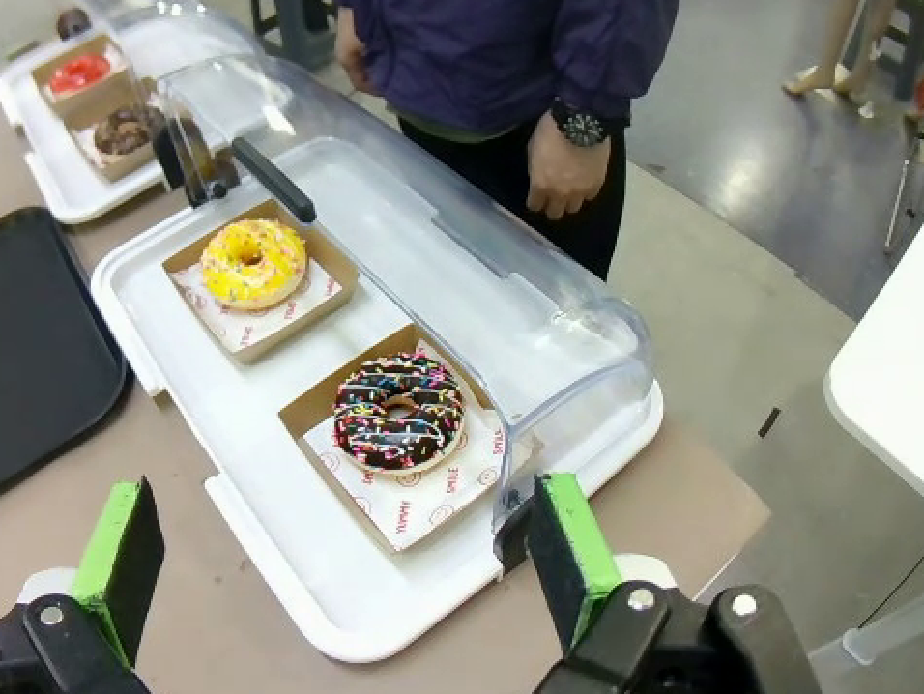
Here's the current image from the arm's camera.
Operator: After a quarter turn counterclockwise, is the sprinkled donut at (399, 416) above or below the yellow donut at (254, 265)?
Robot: Above
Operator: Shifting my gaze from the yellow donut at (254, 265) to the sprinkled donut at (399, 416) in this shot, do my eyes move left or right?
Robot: Right
